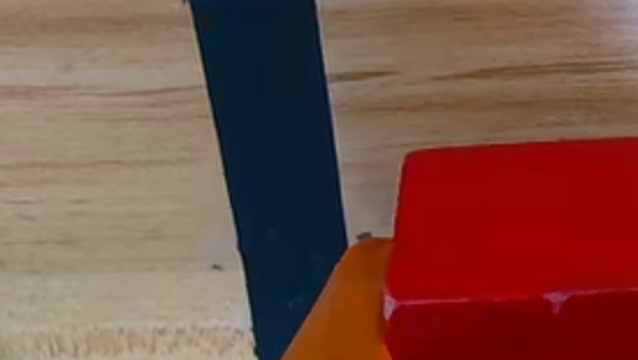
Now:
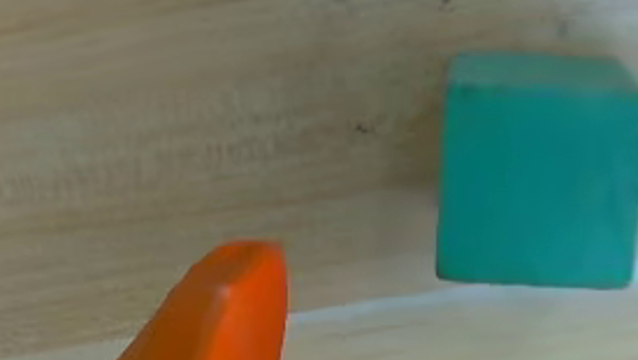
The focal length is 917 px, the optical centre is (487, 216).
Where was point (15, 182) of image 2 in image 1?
out of view
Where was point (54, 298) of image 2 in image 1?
out of view
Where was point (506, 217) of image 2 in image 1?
out of view
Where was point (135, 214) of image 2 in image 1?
out of view
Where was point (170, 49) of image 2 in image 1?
out of view
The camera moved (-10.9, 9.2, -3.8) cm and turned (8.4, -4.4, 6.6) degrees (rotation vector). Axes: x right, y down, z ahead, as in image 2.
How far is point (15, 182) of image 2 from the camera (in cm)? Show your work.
Match in image 1: out of view, so can't triangulate
Depth by eye ≈ 22.1 cm
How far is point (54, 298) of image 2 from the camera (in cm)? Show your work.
Match in image 1: out of view, so can't triangulate
Depth by eye ≈ 23.2 cm
